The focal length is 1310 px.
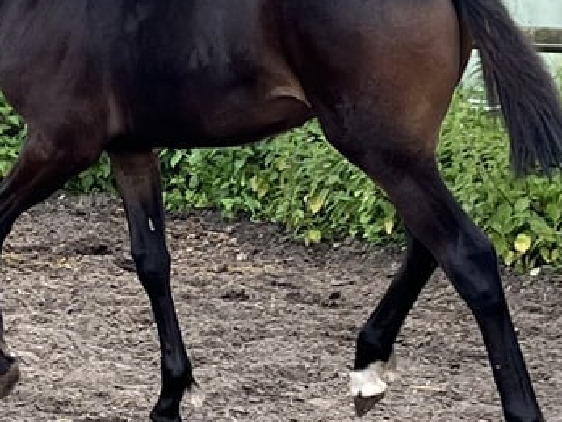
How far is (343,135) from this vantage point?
12.1ft

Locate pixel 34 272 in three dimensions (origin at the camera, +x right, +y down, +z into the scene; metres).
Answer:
(-1.16, 0.29, 6.13)

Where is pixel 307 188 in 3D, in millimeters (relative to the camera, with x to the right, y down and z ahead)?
(134, -115, 6701)

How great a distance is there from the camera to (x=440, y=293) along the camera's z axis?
19.4 ft

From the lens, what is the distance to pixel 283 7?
3.79 m

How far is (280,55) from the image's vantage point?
385 cm

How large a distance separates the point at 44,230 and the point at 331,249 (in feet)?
4.94

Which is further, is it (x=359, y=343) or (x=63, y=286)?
(x=63, y=286)

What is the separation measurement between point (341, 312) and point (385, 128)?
6.82ft

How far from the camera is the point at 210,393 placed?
4.53m

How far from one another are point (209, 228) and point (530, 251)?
5.86ft

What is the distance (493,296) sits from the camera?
3.60 meters

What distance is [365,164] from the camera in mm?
3674

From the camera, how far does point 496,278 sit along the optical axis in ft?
11.8

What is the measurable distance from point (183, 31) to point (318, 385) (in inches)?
55.2

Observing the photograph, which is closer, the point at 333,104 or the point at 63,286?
the point at 333,104

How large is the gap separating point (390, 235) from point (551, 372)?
1.69 meters

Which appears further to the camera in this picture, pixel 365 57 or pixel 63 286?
pixel 63 286

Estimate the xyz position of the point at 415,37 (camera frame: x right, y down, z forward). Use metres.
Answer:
(0.37, -0.48, 3.65)

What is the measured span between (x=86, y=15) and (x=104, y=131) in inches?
14.9

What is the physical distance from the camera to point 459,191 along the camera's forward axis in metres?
6.02
